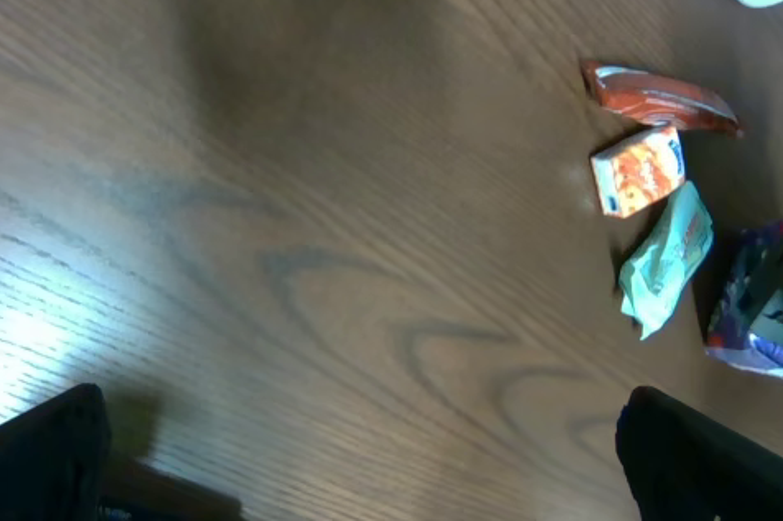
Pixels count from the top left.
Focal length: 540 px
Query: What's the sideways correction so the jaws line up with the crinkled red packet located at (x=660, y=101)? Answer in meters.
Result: That's 0.234 meters to the right.
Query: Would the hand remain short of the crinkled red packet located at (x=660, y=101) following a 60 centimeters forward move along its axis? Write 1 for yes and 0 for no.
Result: 0
